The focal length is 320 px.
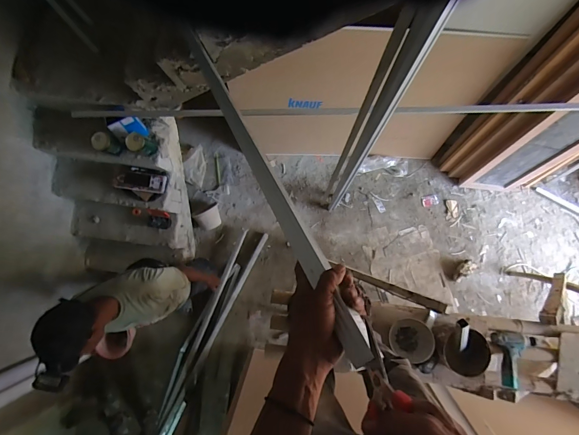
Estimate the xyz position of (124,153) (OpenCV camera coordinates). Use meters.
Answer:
(-0.954, -0.368, 1.835)

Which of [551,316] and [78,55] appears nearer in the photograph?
[551,316]

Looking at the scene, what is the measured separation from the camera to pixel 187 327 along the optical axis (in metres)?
2.61

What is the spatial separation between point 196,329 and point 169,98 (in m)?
1.84

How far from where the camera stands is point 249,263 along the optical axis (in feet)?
8.70

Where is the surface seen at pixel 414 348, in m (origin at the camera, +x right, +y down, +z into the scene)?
(0.483, 0.504, 1.226)

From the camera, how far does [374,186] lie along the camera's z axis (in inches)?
107.53

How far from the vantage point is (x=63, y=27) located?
159.8cm

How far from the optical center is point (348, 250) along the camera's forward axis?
2681 millimetres

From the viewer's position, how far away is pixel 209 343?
8.389ft

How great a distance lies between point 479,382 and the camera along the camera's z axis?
1248mm

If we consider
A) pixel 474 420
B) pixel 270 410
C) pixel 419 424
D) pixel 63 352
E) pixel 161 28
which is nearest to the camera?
pixel 419 424

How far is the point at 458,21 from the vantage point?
1.68m

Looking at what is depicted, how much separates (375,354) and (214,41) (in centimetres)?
104.5

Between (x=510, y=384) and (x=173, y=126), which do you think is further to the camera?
(x=173, y=126)

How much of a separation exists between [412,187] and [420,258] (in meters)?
0.61

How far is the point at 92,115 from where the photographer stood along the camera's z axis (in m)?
1.68

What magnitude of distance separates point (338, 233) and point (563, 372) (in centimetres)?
165.6

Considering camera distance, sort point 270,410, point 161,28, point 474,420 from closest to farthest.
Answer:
point 270,410 → point 161,28 → point 474,420

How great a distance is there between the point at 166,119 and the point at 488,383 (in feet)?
6.76

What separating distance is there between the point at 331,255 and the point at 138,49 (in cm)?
194.6

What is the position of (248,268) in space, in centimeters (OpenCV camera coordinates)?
(-34.0, 42.5, 264.8)

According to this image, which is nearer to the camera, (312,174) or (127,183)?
(127,183)
